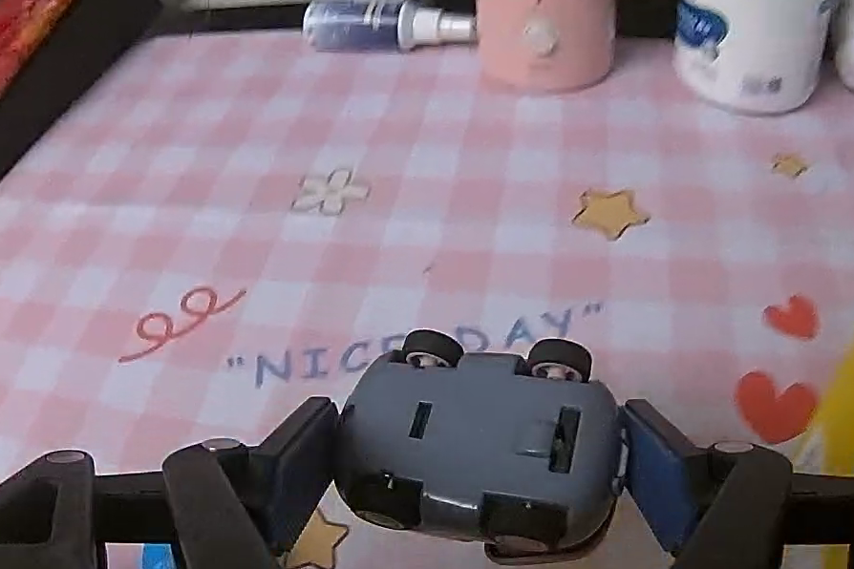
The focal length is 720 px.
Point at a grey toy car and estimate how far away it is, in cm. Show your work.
Position in the image: (497, 448)
Opposite edges: (340, 437), (625, 456)
Apparent size = √((625 − 340)² + (456 − 437)²) = 286 px
Actual size ≈ 5.4 cm
Depth = focal length × actual size ÷ apparent size = 720 × 5.4 ÷ 286 = 13.6 cm
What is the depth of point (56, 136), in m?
0.442
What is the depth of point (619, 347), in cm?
28.4
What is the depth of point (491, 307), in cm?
30.5
